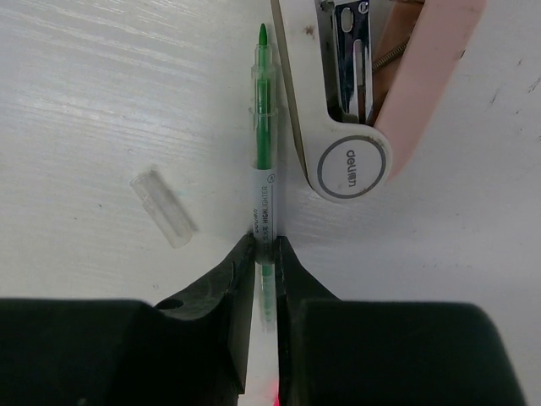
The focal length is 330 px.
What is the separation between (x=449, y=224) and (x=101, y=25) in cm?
15.3

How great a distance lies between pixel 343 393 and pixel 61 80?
0.122m

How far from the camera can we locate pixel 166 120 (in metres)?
0.116

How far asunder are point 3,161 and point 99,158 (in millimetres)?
36

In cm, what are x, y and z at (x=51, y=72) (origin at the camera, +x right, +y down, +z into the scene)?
(-7.3, -4.1, 10.5)

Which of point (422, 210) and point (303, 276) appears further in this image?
point (422, 210)

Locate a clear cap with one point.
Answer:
(163, 208)

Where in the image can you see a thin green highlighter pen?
(265, 182)

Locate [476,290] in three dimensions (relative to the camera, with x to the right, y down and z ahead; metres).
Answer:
(0.106, 0.048, 0.175)

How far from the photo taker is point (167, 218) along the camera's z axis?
14.0 centimetres

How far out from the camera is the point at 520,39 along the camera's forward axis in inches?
4.12

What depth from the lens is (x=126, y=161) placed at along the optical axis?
0.407ft

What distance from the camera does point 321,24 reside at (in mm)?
84

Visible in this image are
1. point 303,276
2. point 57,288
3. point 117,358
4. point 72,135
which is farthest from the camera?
point 57,288

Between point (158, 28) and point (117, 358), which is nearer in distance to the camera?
point (117, 358)

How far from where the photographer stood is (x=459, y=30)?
82mm

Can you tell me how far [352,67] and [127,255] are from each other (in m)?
0.125

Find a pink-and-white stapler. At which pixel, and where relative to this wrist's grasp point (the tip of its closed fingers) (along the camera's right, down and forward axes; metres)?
[354, 161], offset (0.028, -0.031, -0.052)

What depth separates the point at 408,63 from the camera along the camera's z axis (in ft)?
0.281

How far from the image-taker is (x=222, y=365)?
0.073 metres
